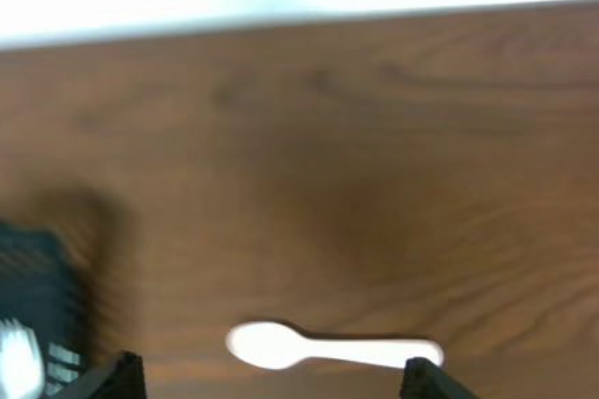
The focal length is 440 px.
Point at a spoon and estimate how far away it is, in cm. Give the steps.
Location: (266, 343)
Edge pixels: (226, 345), (437, 345)
Span in the image = 437 - 226 = 211 px
True span: about 16.4 cm
Distance from the camera = focal length * true span / span in the image = 440 * 16.4 / 211 = 34.2 cm
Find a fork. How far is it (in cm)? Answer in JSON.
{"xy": [18, 365], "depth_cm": 31.9}
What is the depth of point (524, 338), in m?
0.346
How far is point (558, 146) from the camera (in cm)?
40.4
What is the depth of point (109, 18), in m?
0.423
